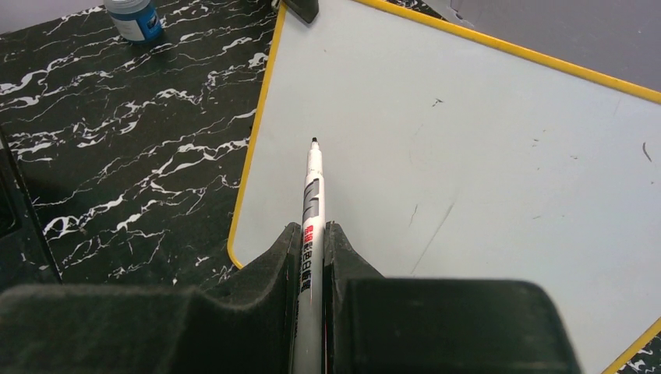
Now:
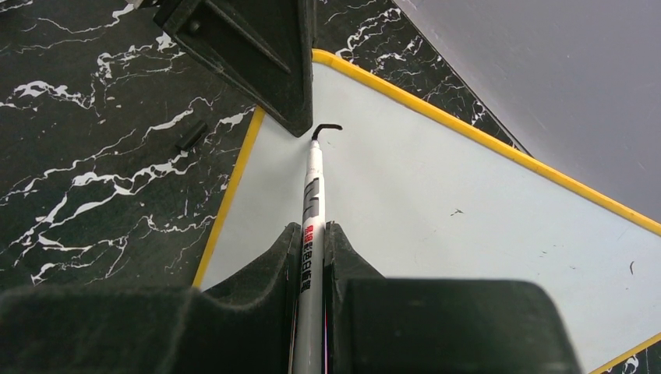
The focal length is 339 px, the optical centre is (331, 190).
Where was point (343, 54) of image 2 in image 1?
hidden
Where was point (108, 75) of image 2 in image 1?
[213, 84]
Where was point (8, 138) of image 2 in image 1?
[147, 121]
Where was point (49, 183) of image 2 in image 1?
[164, 149]
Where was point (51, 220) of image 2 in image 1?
[160, 172]
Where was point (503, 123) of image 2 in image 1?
hidden
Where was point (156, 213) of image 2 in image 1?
[229, 173]
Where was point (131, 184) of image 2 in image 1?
[215, 153]
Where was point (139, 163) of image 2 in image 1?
[223, 139]
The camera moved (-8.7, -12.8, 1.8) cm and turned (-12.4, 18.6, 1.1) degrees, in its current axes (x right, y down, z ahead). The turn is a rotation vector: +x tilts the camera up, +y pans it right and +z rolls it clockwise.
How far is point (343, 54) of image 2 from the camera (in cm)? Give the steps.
Match in image 1: hidden, so can't triangulate
Estimated depth ≈ 49.0 cm
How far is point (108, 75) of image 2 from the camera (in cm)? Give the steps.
Match in image 1: (213, 84)
Lens distortion: small
Corrected for the turn = (213, 84) rotated by (12.4, -18.6, -1.1) degrees = (40, -34)
Shift in y = -34 − 75 = -109 px
Pixels from centre = -34 − 190 = -224 px
Depth = (focal length × move down − pixels from centre × move ahead) ÷ shift = (339 × (-12.8) − (-224) × 1.8) ÷ (-109) = (-4339.2 − (-403.2)) ÷ (-109) = -3936 ÷ (-109) = 36.1 cm
